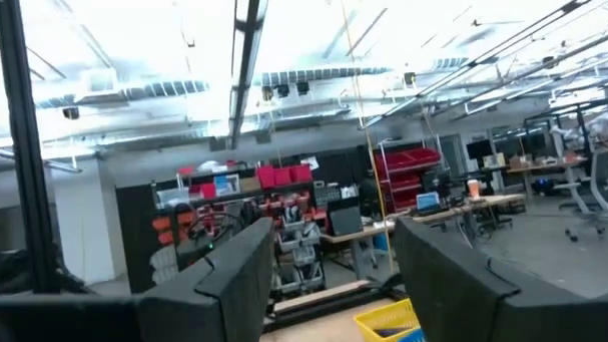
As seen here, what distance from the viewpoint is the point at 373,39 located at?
12.339 ft

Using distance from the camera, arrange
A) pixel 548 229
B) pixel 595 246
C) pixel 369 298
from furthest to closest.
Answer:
pixel 548 229 > pixel 595 246 > pixel 369 298

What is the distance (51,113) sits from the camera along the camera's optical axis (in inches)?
145.52

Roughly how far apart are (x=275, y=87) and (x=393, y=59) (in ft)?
5.176

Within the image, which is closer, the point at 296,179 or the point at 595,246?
the point at 296,179

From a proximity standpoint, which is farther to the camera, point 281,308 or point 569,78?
point 569,78

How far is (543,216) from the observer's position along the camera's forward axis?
4817 millimetres

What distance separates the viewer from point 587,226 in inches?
157.59

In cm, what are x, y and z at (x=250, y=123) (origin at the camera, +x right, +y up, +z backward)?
(-76.2, 67.5, -467.3)

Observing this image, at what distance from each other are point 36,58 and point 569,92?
6759 mm

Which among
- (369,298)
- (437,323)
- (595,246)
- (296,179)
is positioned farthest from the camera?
(595,246)

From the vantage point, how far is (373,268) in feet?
11.733

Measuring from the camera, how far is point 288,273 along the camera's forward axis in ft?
7.982

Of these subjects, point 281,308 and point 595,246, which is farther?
point 595,246

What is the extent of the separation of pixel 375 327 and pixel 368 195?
2.694m

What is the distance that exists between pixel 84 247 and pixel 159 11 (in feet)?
11.150

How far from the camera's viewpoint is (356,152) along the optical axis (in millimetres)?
4642

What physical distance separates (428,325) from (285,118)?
15.095 feet

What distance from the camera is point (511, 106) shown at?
197.85 inches

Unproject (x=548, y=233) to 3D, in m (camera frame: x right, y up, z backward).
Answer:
(3.069, -0.780, -4.022)

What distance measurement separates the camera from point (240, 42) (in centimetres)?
306.2

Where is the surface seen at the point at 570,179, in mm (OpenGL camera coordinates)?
(3329, -100, -4008)

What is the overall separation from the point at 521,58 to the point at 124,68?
5.116 metres
